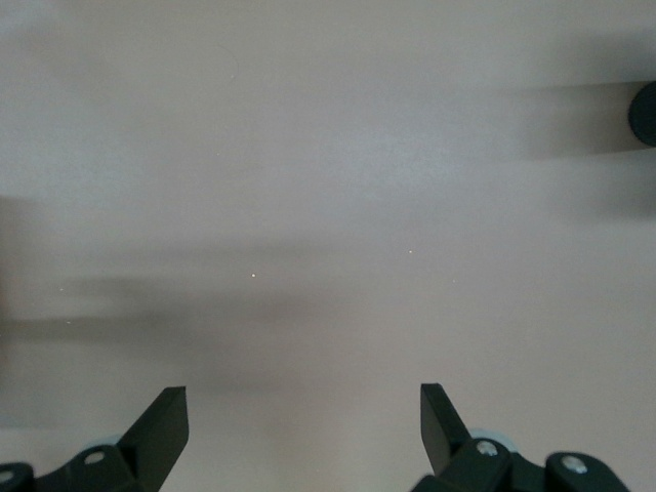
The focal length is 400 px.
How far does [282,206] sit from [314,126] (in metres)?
0.129

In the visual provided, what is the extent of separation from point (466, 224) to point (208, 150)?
409 mm

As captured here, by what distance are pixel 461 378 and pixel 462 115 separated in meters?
0.411

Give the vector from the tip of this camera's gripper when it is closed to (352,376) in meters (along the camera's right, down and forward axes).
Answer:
(0.046, 0.149, 0.477)

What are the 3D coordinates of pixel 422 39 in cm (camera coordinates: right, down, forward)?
(13.4, -30.2, 57.1)

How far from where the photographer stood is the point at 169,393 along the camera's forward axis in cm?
15.0

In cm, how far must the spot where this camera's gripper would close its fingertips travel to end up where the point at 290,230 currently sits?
46.0

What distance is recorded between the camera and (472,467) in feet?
0.325

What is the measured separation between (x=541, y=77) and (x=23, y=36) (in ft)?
2.513

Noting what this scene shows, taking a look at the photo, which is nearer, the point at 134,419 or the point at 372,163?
the point at 372,163

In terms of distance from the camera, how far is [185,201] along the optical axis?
2.003 feet

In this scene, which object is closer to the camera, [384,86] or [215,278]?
[384,86]

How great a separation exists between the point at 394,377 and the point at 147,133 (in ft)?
1.777

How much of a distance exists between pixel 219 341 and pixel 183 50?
448mm

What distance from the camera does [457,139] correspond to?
589 mm

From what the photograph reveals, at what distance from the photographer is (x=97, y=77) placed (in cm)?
58.8

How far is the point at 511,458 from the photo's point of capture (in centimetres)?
10.0

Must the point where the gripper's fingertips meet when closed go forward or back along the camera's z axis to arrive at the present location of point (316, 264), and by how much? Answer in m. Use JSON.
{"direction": "forward", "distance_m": 0.455}

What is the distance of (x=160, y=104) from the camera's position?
0.592 metres

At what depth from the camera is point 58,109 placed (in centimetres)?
59.6

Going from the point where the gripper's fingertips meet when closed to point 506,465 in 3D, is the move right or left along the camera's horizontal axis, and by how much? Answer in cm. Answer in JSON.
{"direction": "right", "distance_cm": 5.6}

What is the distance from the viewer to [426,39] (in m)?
0.571

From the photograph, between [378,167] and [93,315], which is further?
[93,315]

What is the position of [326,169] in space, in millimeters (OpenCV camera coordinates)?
(-6, -118, 599)

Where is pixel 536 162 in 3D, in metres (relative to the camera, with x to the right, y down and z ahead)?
(0.309, -0.128, 0.590)
